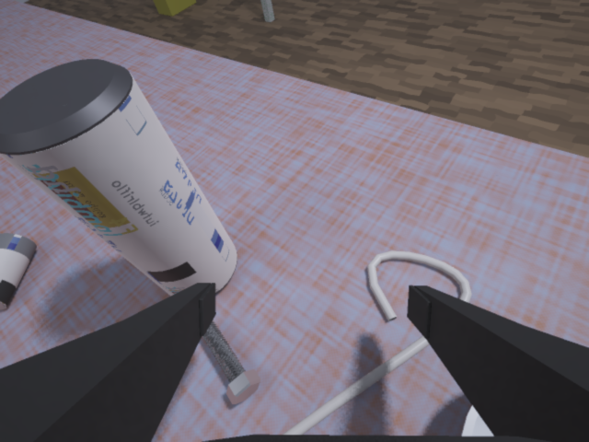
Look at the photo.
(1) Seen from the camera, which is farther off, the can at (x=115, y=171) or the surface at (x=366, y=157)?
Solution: surface at (x=366, y=157)
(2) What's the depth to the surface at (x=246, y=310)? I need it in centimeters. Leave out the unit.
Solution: 19.4
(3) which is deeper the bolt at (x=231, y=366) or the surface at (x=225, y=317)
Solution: surface at (x=225, y=317)
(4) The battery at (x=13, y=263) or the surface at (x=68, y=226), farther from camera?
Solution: surface at (x=68, y=226)
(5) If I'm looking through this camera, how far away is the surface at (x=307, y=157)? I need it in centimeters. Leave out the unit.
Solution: 26.5
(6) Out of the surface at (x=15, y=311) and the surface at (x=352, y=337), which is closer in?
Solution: surface at (x=352, y=337)
